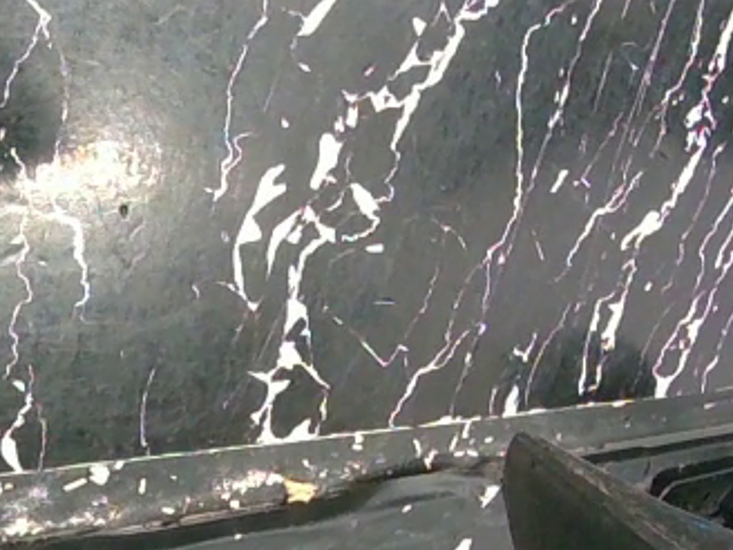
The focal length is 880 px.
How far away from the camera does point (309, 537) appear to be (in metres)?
0.30

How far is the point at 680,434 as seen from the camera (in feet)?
1.49

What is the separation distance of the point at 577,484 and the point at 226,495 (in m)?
0.17

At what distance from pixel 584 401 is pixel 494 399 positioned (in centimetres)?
5.9

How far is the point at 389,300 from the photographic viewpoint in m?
0.27

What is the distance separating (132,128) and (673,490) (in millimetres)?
355

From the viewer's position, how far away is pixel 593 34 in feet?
0.94

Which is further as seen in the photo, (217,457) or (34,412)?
(217,457)

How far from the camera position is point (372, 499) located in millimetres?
317

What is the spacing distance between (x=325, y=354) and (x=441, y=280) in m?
0.05

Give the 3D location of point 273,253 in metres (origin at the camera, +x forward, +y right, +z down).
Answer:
(0.236, -0.025, -0.006)

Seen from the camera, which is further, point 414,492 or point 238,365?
point 414,492

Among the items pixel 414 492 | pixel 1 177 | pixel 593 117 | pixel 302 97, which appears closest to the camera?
pixel 1 177

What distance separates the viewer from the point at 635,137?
32.0 cm

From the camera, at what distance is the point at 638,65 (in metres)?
0.30

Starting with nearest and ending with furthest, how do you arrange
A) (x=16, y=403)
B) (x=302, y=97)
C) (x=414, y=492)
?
(x=16, y=403) → (x=302, y=97) → (x=414, y=492)

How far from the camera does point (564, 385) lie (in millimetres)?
355

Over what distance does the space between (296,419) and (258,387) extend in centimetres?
2.2

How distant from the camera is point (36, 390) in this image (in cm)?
20.5

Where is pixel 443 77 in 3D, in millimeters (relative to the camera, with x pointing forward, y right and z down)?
(252, 21, -54)

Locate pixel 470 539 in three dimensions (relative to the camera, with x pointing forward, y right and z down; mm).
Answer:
(365, 43, 110)

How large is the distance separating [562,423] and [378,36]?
20.0 cm

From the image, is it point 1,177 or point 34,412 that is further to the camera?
point 34,412
